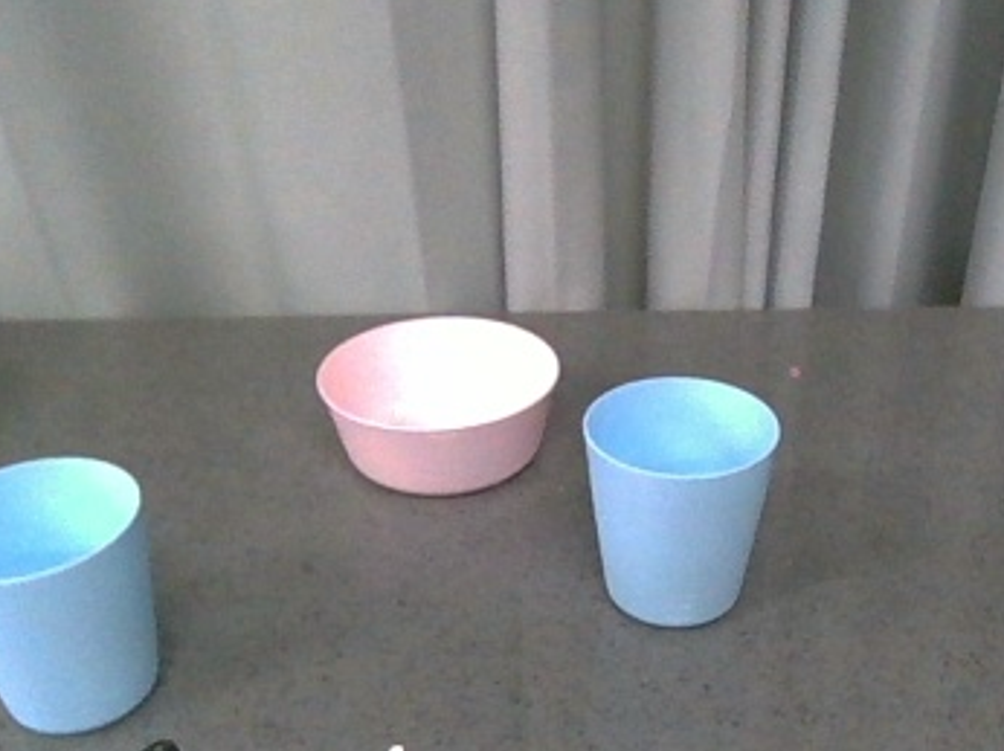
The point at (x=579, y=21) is 17.8 cm above the table.
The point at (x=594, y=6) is 18.5 cm above the table.
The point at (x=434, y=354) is 2.8 cm above the table.
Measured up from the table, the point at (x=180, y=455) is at 0.0 cm.
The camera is 30.4 cm above the table.
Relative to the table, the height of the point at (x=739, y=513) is 5.7 cm.
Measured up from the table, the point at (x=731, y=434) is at 6.6 cm.
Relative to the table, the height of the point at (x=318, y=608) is 0.0 cm.
